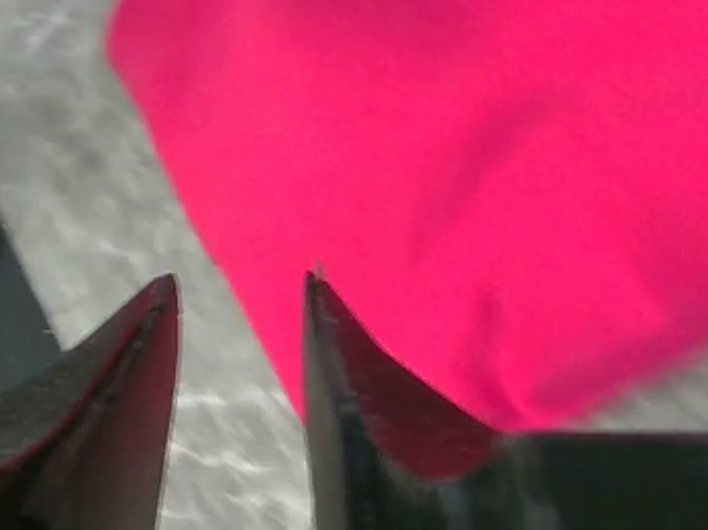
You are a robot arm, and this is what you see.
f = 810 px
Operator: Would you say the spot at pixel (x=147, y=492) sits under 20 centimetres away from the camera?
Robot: yes
